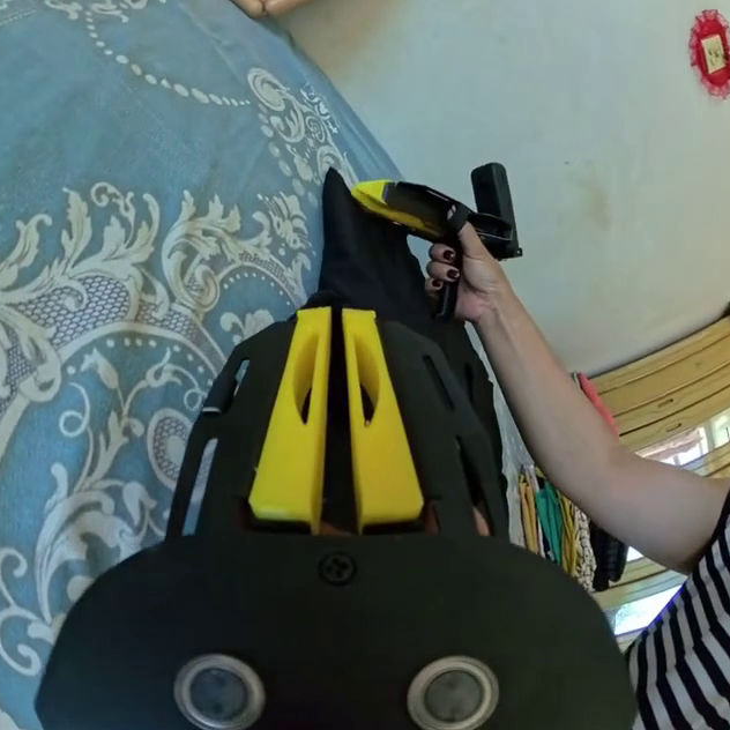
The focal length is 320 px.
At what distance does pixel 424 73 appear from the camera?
22.92 inches

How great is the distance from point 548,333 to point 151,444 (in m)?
1.693

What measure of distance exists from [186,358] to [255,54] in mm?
496

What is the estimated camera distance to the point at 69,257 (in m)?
0.113

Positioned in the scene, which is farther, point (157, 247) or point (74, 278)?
point (157, 247)

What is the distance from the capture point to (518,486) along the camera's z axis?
910 mm

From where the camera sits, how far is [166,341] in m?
0.155

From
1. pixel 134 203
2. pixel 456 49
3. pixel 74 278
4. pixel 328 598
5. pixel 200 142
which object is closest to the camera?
pixel 328 598

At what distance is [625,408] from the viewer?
1633 mm

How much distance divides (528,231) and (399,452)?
1.169 meters

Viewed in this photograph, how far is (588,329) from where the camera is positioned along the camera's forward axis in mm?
1468

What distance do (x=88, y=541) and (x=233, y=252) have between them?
20.1 centimetres

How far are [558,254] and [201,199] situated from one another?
1.258 metres

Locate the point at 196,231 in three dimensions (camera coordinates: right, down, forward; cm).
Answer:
(-11.4, -8.9, 18.9)

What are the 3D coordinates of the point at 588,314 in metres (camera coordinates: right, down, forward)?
(1.093, -0.213, 1.362)

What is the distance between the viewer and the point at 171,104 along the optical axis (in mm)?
184

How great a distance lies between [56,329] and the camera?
0.103 m

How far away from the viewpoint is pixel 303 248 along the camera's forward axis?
295mm

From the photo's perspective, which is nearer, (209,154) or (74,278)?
(74,278)

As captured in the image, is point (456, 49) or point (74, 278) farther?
point (456, 49)

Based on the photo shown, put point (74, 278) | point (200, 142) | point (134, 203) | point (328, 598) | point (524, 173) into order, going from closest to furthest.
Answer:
point (328, 598) < point (74, 278) < point (134, 203) < point (200, 142) < point (524, 173)

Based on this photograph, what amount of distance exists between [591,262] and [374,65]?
1086mm

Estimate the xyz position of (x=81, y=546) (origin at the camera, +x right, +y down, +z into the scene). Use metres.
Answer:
(-0.112, 0.080, 0.090)
